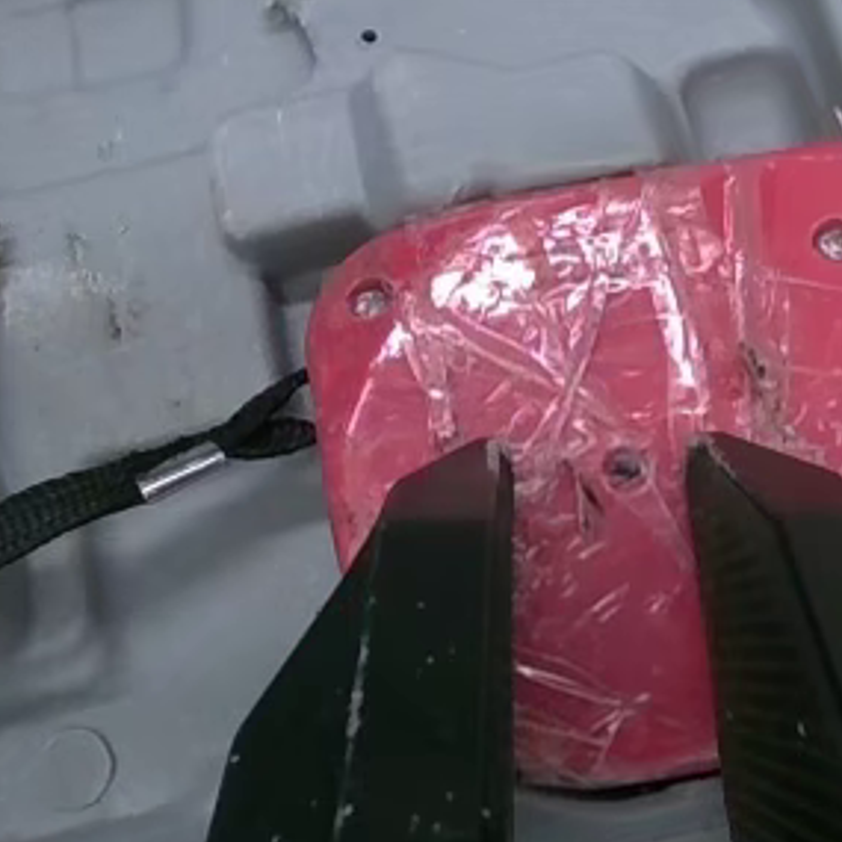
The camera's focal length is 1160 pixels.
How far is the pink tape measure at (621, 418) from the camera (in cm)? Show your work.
Physical size ≈ 5.6 cm
Endpoints: (579, 185), (687, 775)
Size in the image = √((687 - 579)² + (775 - 185)²) = 600 px
Depth = focal length × physical size / size in the image = 1160 × 5.6 / 600 = 10.8 cm
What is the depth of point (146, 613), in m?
0.12
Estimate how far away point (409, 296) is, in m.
0.11
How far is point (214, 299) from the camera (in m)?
0.13
